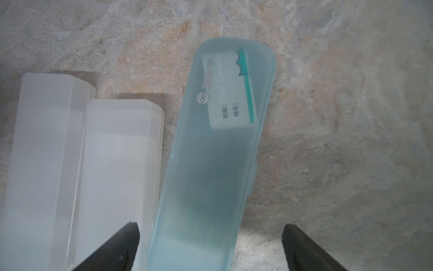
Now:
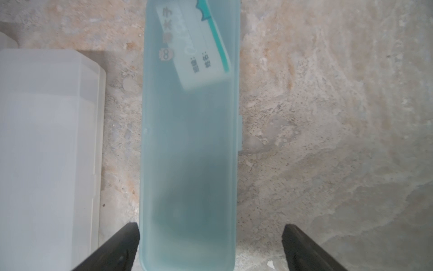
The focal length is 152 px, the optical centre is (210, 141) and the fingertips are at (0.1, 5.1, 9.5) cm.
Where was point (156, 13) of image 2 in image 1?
[202, 62]
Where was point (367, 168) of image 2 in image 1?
[426, 212]
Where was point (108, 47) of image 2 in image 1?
[167, 90]
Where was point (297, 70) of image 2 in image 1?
[345, 110]
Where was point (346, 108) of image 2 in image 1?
[399, 149]
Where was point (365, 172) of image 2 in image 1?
[424, 216]
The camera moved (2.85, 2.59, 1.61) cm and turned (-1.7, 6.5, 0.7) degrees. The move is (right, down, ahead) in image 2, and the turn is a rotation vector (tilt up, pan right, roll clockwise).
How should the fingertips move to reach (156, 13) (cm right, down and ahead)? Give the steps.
Match in image 1: (202, 62)
Lens distortion: small
Corrected for the turn = (202, 62) rotated by (1.7, -6.5, -0.7) degrees = (183, 55)
Parallax in y = 55 - 13 = 42 px
Pixels from centre = 55 - 141 = -86 px
Depth = (focal length * move down - pixels from centre * move ahead) / parallax = (152 * 2.59 - (-86) * 1.61) / 42 = (393.68 - (-138.46)) / 42 = 532.14 / 42 = 12.7 cm
Right of the camera: about -4.5 cm
Down from the camera: about -10.0 cm
From the fingertips = (right, down, depth) - fingertips = (-4.5, -10.0, 12.7) - (0.1, 5.1, 9.5) = (-4.6, -15.1, 3.2) cm
Is that point where the fingertips would close? no
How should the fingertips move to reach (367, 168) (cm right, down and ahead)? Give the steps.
Match in image 1: (426, 212)
Lens distortion: small, but non-square pixels can throw off triangulation
Depth: about 12.7 cm
Right of the camera: about 13.2 cm
Down from the camera: about 2.1 cm
From the fingertips = (right, down, depth) - fingertips = (13.2, 2.1, 12.7) - (0.1, 5.1, 9.5) = (13.1, -3.0, 3.2) cm
Is that point where the fingertips would close? no
